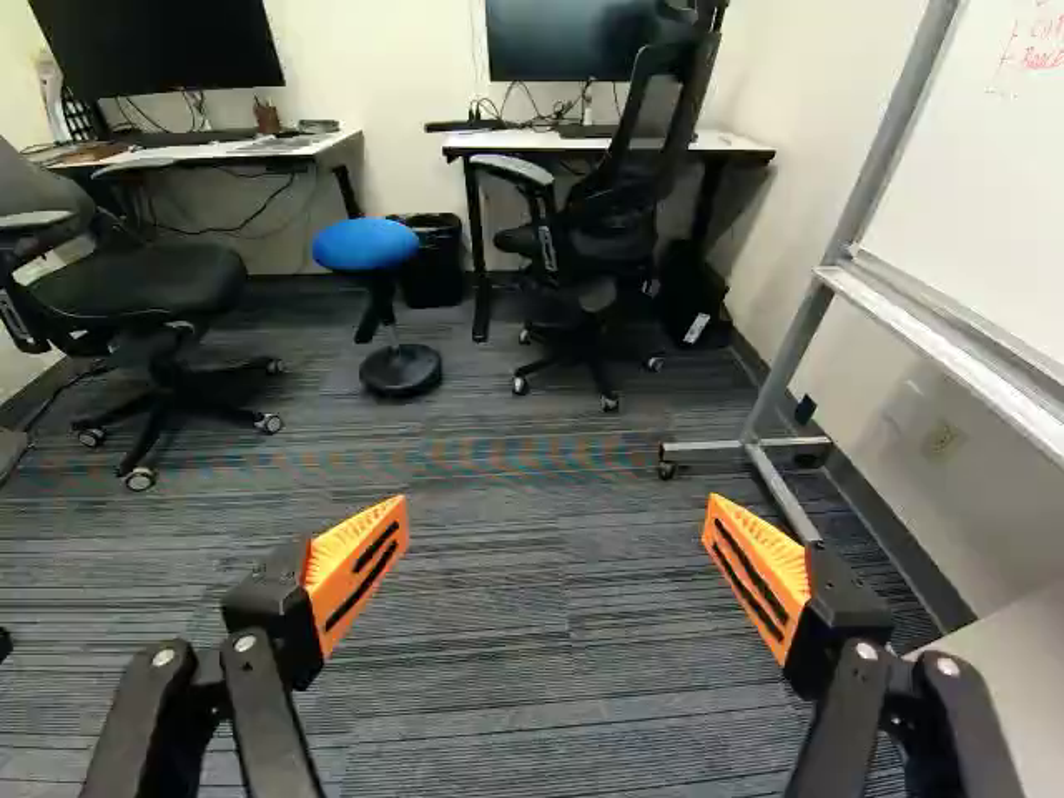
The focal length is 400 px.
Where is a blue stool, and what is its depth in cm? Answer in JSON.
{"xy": [368, 250], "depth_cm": 118.2}
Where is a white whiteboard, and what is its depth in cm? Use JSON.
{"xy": [970, 215], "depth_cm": 60.0}
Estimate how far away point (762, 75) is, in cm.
159.4
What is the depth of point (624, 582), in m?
1.031
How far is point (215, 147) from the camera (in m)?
1.483
